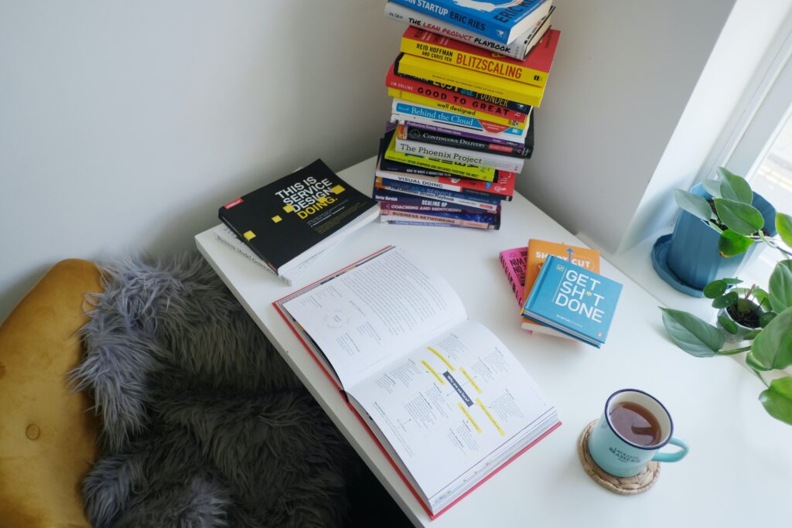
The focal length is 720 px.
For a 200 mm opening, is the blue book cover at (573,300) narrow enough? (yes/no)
Yes.
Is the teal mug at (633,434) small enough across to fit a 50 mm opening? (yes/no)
No.
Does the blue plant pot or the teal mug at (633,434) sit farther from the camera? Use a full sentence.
Of the blue plant pot and the teal mug at (633,434), the more distant from the viewpoint is the blue plant pot.
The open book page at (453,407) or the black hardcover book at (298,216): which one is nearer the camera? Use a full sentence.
Of the black hardcover book at (298,216) and the open book page at (453,407), the one nearer the lens is the open book page.
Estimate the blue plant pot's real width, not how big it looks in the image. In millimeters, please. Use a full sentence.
The width across the blue plant pot works out to 145 mm.
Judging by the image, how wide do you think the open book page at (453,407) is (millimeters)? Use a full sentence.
To fit around the open book page at (453,407), the fingers should spread 192 mm.
